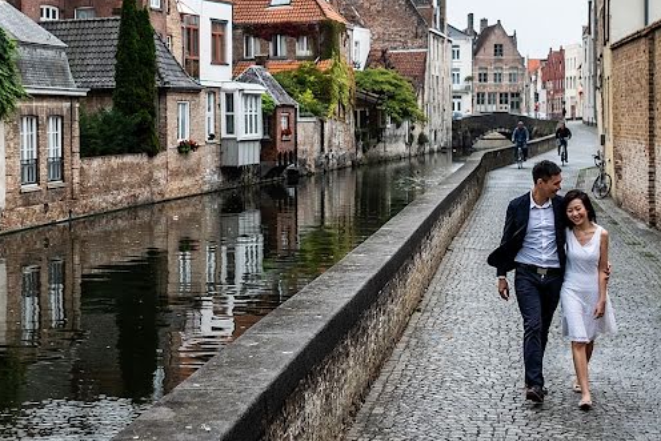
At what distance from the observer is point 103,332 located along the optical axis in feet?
46.5

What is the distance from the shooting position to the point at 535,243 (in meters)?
8.58

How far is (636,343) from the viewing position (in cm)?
1080

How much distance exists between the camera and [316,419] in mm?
6805

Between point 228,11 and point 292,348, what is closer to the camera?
point 292,348

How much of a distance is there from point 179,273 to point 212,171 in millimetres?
23096

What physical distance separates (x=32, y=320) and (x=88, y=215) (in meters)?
16.3

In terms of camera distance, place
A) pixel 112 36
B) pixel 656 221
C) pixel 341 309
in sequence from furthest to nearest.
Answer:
1. pixel 112 36
2. pixel 656 221
3. pixel 341 309

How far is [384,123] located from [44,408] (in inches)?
2425

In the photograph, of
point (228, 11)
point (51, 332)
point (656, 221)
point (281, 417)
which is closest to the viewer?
point (281, 417)

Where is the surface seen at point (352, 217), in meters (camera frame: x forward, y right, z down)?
(30.83, 0.56, -0.07)

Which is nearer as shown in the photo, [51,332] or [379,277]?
[379,277]

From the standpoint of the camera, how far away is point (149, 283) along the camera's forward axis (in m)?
18.5

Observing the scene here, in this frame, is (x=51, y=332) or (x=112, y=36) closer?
(x=51, y=332)

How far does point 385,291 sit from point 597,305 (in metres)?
2.36

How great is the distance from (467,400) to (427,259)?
648 cm

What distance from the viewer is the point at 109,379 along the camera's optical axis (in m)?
11.6

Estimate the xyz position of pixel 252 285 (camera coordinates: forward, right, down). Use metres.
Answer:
(18.15, -1.19, 0.99)

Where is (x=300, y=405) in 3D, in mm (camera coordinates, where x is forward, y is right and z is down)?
(6356, -161, 980)

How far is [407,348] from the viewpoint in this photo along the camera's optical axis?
10.8 meters

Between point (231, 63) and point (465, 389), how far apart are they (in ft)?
153

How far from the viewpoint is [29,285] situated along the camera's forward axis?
1835 centimetres

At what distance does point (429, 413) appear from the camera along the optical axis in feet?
26.9
